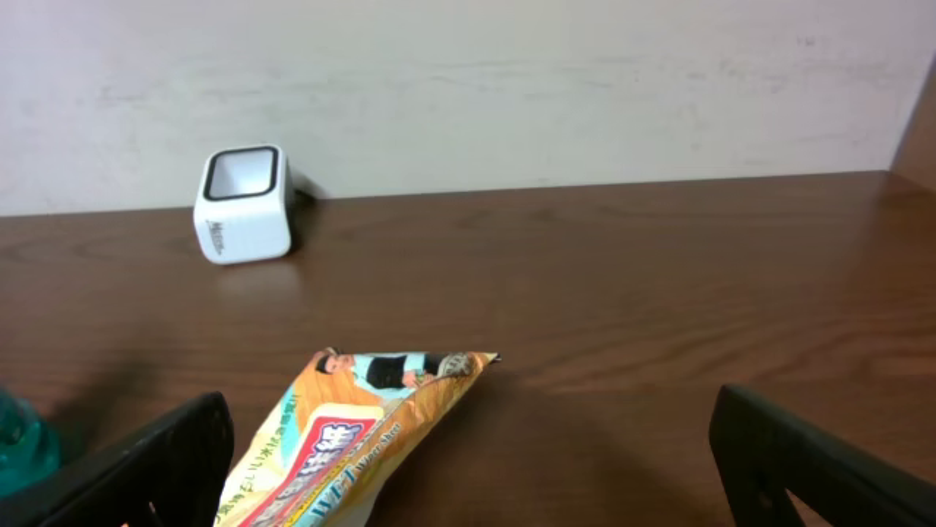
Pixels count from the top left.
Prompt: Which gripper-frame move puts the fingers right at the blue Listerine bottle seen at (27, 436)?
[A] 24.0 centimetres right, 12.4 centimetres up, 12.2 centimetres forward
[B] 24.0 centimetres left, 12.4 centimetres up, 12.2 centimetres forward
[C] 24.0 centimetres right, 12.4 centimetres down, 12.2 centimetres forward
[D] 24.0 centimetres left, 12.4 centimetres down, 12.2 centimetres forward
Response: D

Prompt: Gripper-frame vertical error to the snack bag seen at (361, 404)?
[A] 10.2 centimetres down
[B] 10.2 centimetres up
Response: A

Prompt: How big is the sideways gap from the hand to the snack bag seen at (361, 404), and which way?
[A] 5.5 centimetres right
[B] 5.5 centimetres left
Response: B

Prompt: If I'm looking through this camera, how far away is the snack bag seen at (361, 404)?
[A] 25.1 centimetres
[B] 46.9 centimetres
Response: A

